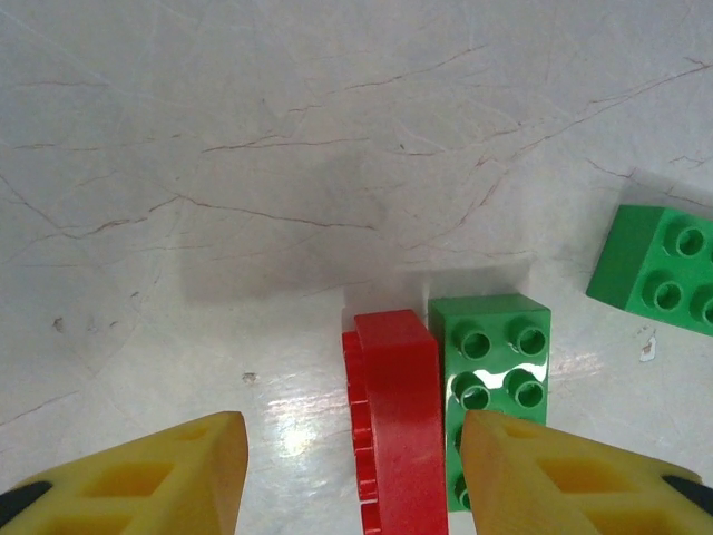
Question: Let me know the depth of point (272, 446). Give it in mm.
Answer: Roughly 146 millimeters from the viewpoint.

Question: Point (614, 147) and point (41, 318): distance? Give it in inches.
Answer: approx 7.3 inches

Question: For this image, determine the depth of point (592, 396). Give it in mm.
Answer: 152 millimeters from the camera.

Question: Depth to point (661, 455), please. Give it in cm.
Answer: Point (661, 455) sits about 15.8 centimeters away.

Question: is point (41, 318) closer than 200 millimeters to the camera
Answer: yes

